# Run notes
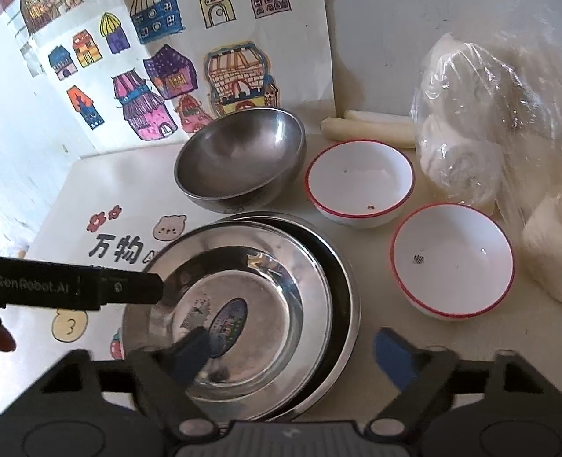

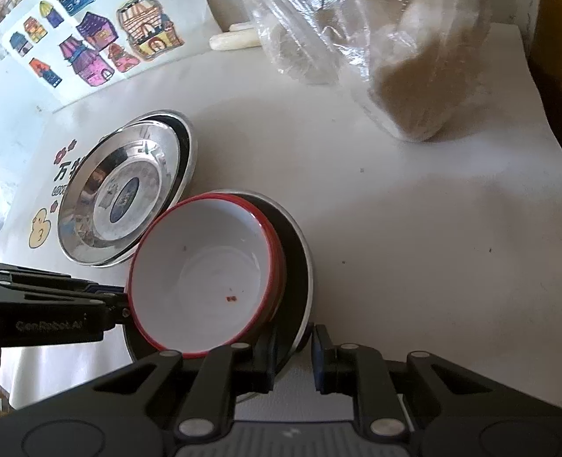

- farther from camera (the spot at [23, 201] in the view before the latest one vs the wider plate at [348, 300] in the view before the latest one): the spot at [23, 201] in the view before the latest one
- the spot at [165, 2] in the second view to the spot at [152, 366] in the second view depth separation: 0.25 metres
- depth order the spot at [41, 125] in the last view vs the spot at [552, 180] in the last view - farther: the spot at [41, 125] in the last view
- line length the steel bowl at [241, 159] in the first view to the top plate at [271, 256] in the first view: 0.12 metres
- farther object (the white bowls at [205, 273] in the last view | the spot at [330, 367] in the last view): the white bowls at [205, 273] in the last view
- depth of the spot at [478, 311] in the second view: 0.17 metres
